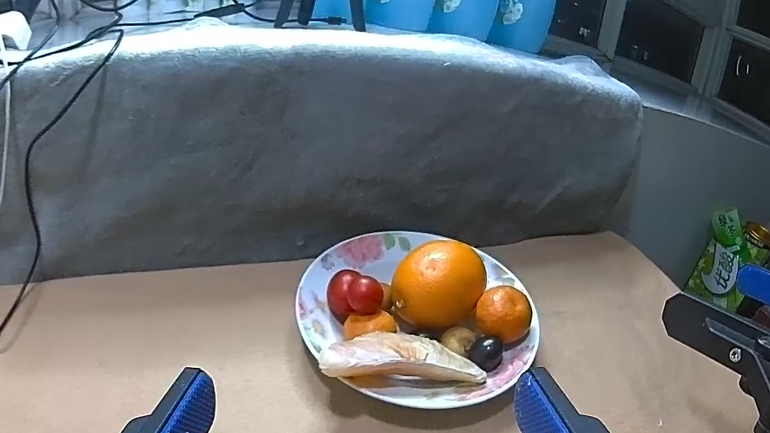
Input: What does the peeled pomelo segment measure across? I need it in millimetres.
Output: approximately 28 millimeters
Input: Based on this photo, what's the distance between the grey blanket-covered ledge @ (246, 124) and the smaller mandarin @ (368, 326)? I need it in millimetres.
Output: approximately 170 millimeters
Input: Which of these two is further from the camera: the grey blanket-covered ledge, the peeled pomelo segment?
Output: the grey blanket-covered ledge
